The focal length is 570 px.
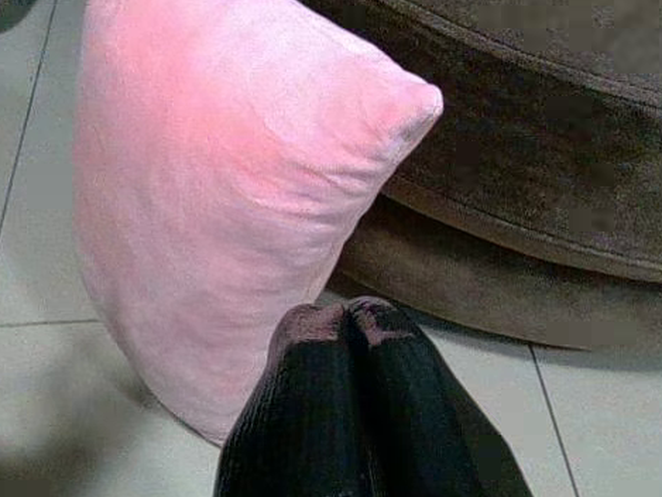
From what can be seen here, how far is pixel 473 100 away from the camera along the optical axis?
0.33 meters

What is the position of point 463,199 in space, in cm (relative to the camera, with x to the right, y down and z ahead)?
(8.9, -3.2, 39.5)

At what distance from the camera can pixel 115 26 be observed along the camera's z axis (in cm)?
33.3

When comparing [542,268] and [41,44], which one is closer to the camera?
[542,268]

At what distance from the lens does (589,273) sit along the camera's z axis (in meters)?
0.44

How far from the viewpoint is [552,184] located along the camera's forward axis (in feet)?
1.17

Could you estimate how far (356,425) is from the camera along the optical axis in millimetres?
64

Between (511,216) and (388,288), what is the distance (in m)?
0.19

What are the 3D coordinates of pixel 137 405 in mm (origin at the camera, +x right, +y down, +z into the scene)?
(-195, 159, 555)

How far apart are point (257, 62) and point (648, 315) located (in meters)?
0.38

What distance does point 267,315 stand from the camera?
1.150 feet

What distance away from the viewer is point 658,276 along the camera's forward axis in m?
0.41

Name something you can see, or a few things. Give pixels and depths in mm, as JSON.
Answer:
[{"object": "pillow", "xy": [226, 178], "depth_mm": 289}]

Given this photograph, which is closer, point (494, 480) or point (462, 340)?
point (494, 480)

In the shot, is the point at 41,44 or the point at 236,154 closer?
the point at 236,154

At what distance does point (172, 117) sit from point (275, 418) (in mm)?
264

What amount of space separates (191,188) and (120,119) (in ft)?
0.23

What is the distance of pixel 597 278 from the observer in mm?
442
